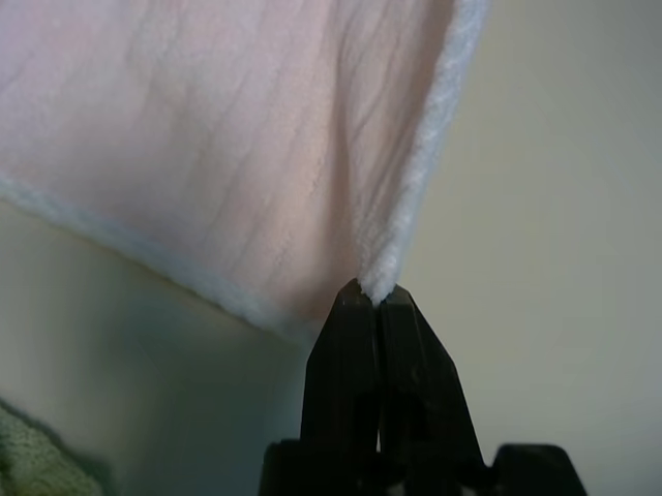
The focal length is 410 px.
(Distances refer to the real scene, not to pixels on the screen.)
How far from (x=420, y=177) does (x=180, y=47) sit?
0.375 ft

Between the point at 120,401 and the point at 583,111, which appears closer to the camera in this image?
the point at 120,401

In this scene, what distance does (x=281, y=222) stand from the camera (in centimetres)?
17.1

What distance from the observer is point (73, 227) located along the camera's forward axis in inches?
5.92

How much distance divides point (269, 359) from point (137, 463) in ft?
0.182

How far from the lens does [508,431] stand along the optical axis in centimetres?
16.1

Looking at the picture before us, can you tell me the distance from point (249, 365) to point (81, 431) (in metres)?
0.058

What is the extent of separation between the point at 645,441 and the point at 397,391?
0.485ft

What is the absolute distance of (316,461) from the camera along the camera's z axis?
2.94 inches

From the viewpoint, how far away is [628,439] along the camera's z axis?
17.0 cm

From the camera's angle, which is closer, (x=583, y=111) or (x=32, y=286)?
(x=32, y=286)

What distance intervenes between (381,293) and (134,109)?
127 millimetres

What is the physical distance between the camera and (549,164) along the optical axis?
173 mm

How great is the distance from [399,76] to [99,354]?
15.9 cm

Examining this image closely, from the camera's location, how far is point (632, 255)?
0.581 ft

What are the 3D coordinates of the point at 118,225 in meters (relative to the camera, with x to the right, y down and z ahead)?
(-0.085, -0.011, 0.163)

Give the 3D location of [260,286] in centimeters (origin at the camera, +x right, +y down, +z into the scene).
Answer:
(-2.9, 1.4, 16.8)

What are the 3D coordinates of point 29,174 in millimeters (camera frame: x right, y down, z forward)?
(-118, -31, 159)

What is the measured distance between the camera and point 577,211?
17.4 cm

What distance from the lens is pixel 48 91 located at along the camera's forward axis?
16.4cm
